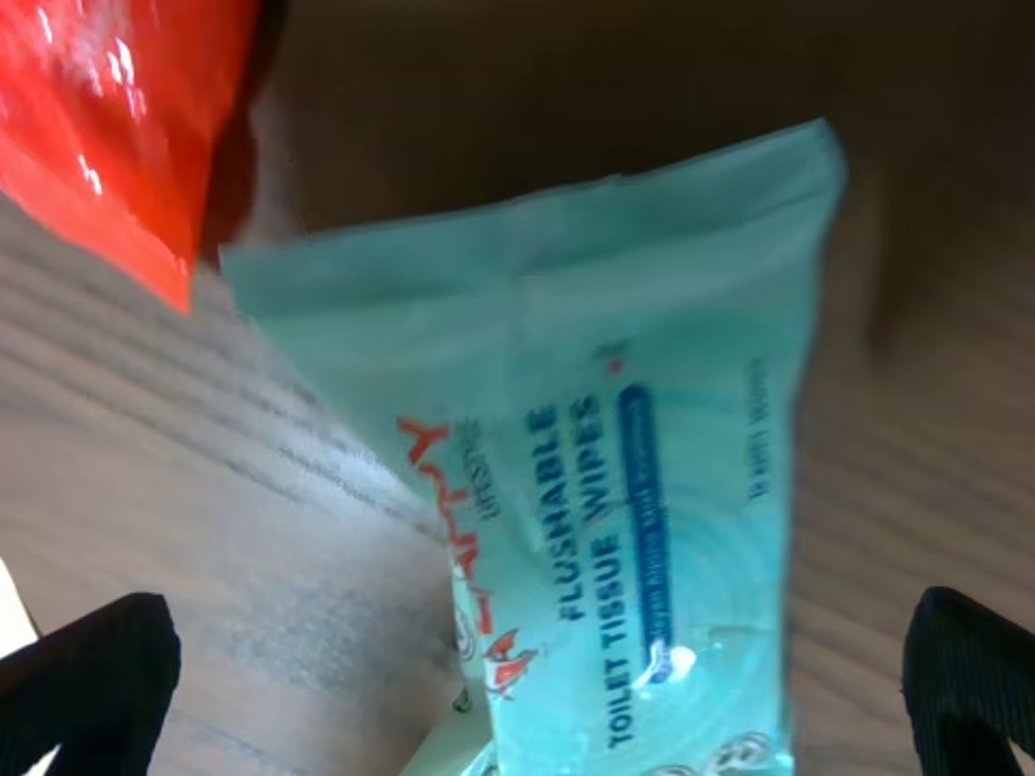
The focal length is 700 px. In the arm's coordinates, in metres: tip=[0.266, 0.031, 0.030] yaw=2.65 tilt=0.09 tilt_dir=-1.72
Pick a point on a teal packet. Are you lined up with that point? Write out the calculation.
Teal packet: pixel (550, 341)
Spot straight below the gripper: (498, 626)
Gap right in the image ≈ 0.007 m
Gap up in the image ≈ 0.039 m
Image right, in the arm's axes = (cos(yaw), sin(yaw)) = (cos(2.65), sin(2.65)) = (-0.882, 0.472)
Image up, in the arm's axes = (-sin(yaw), cos(yaw)) = (-0.472, -0.882)
Move = gap right * image right + gap up * image up = 0.007 * (-0.882, 0.472) + 0.039 * (-0.472, -0.882) = (-0.025, -0.031) m
New position = tip + move = (0.266, 0.031) + (-0.025, -0.031) = (0.241, 0.000) m
Length of the move = sqrt((-0.025)^2 + (-0.031)^2) = 0.040 m
Lined up (within 0.02 m)? 0.040 >= 0.02, so no
